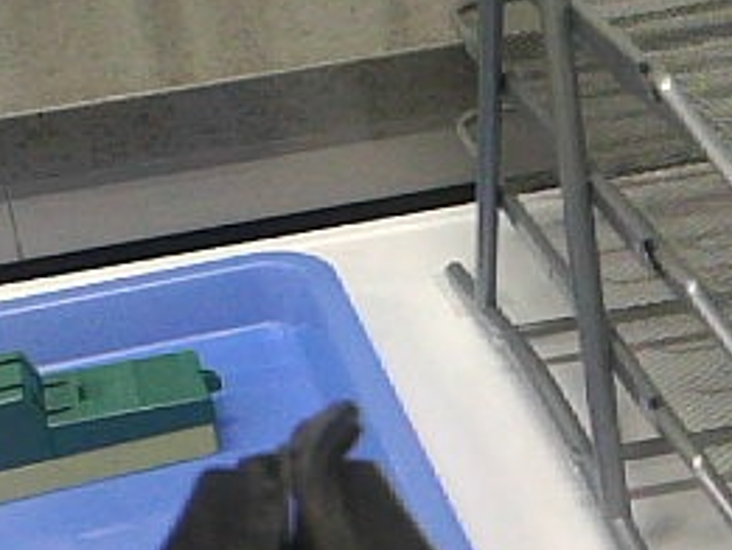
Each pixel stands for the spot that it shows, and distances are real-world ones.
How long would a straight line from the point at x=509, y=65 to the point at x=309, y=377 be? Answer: 16.4cm.
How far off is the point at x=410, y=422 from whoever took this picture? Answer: 53.2cm.
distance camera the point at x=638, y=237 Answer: 42.8cm.
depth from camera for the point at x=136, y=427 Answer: 55.6cm.
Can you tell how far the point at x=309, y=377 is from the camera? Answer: 61.7cm.
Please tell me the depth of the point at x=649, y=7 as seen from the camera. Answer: 54.7cm.
